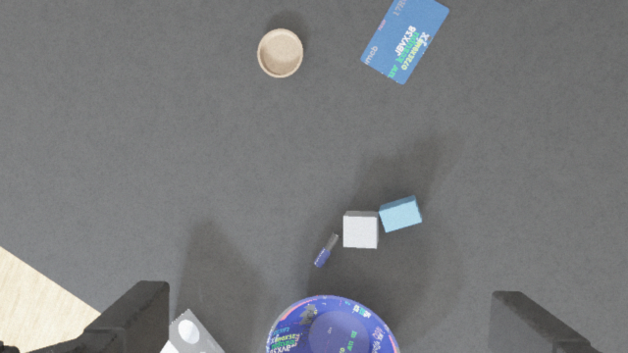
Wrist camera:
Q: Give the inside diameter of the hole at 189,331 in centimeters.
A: 3
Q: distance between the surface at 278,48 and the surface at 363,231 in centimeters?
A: 22
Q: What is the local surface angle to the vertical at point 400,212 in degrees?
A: 90
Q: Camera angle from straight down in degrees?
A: 15
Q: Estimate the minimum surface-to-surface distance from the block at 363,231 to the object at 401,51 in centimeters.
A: 14
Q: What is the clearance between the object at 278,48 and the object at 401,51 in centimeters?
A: 6
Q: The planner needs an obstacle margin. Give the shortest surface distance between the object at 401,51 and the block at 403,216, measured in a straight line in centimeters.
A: 12
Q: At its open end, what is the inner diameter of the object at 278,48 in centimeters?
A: 5
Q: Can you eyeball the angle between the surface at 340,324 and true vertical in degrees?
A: 90
